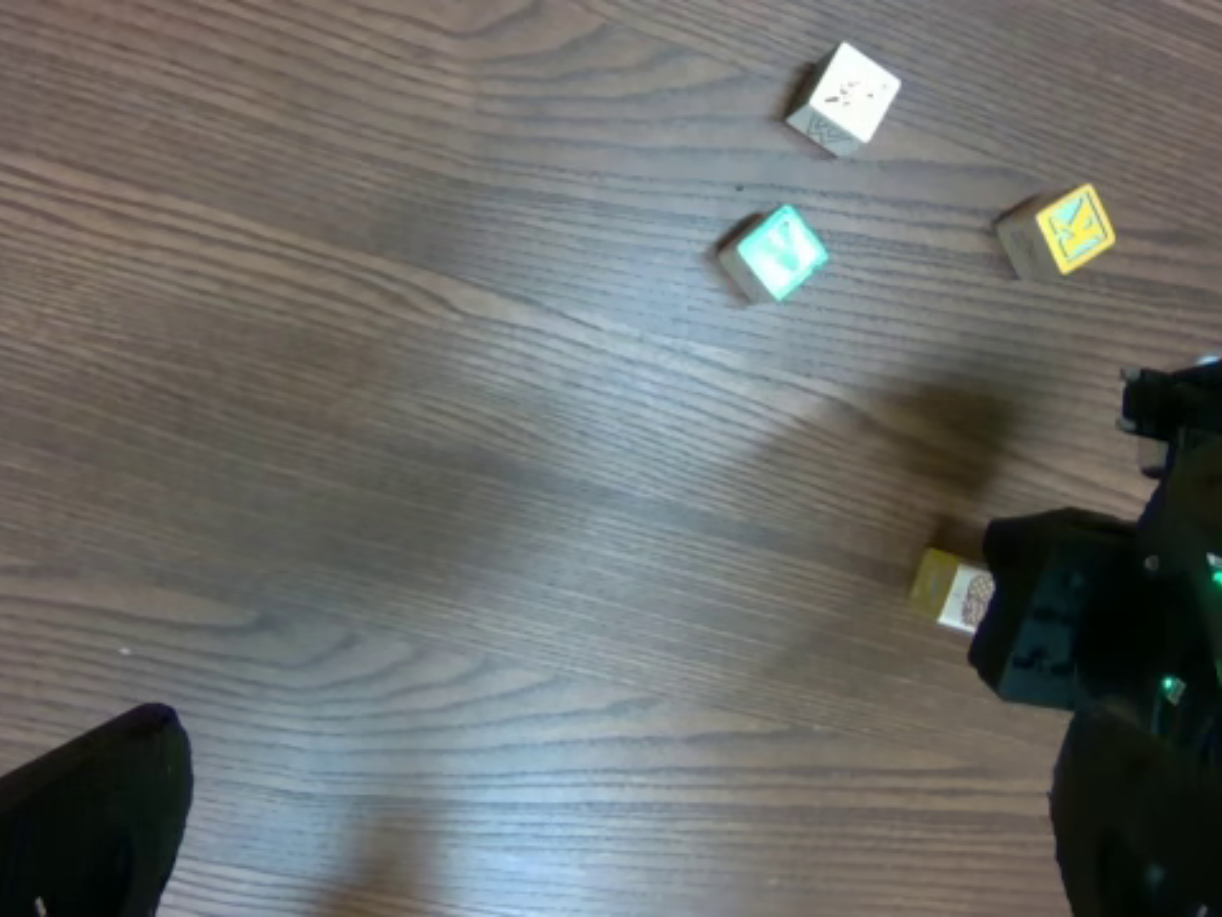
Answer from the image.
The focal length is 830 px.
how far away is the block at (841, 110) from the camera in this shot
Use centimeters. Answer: roughly 34cm
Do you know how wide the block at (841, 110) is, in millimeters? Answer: roughly 34mm
